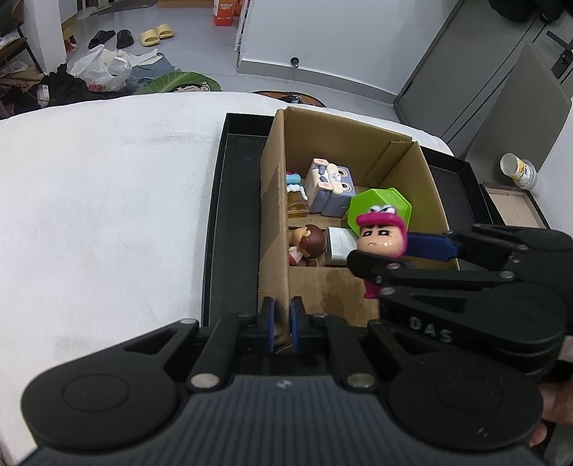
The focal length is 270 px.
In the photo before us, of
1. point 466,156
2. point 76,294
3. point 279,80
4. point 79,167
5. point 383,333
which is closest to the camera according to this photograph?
point 383,333

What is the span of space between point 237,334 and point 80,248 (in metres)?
0.238

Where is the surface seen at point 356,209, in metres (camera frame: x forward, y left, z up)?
(0.260, -0.072, 0.031)

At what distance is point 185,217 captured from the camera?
265 mm

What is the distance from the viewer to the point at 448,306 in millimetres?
90

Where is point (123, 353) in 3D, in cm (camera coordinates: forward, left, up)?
(6.3, 4.8, -3.3)

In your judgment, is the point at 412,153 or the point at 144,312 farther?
the point at 412,153

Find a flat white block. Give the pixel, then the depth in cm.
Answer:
(338, 246), 26.4 cm

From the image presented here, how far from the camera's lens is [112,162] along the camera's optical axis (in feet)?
0.886

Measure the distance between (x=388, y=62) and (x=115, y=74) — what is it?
4.343 feet

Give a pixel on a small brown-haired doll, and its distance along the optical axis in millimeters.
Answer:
(308,244), 245 millimeters

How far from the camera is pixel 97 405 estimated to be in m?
0.041

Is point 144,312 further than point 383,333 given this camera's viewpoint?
Yes

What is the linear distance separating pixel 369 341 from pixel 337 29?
138.5 cm

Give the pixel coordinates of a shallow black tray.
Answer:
[214, 222]

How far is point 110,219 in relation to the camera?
24.2 cm

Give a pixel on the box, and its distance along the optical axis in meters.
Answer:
(273, 214), 0.193 meters

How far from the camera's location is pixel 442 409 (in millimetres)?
43

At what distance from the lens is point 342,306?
0.240 metres

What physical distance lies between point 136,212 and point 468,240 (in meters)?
0.301

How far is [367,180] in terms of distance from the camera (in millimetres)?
314
